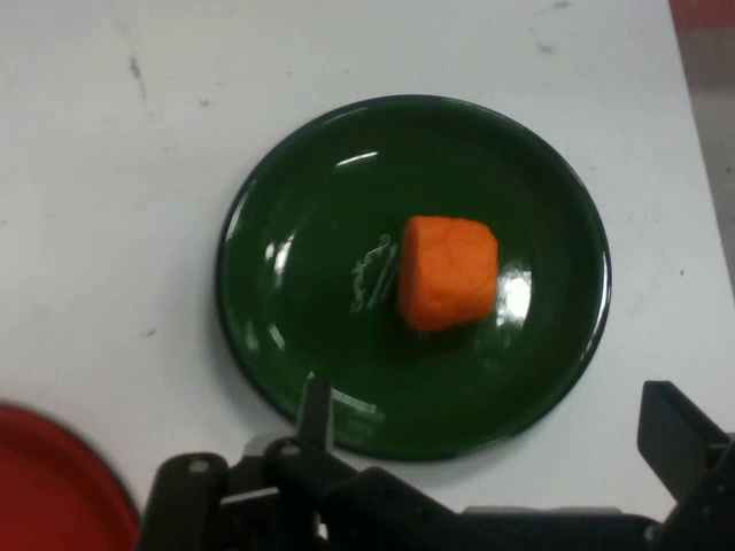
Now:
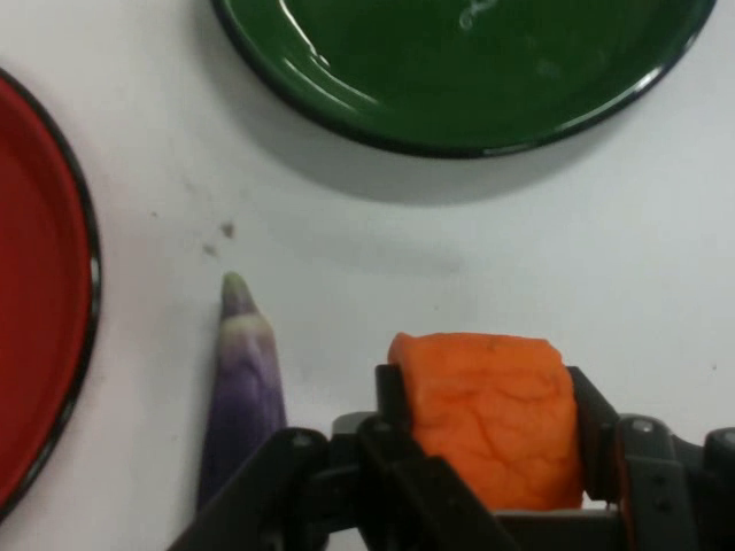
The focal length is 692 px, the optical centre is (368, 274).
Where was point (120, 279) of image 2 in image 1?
out of view
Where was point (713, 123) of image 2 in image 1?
[630, 403]
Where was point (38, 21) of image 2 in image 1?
[100, 374]
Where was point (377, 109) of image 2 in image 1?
[375, 422]
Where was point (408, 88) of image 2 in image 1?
[396, 400]
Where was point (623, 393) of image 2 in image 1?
out of view
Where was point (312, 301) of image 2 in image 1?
out of view
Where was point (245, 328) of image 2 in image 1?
out of view
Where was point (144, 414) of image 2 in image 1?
out of view
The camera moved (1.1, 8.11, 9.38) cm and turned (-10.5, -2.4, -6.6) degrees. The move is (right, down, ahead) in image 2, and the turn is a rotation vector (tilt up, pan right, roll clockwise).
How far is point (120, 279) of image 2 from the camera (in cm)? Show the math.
Same point in image 1: out of view, so can't triangulate
Depth ≈ 29.0 cm
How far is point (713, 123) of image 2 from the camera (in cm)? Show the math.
Same point in image 1: (630, 403)
Lens distortion: small
Corrected for the turn = (630, 403) rotated by (10.5, 2.4, 6.6) degrees = (648, 307)
Shift in y = 307 - 123 = 184 px
Pixels from centre = 307 - 274 = 33 px
Depth = (focal length * move down - pixels from centre * move ahead) / shift = (692 * 8.11 - 33 * 9.38) / 184 = (5612.12 - 309.54) / 184 = 5302.58 / 184 = 28.8 cm
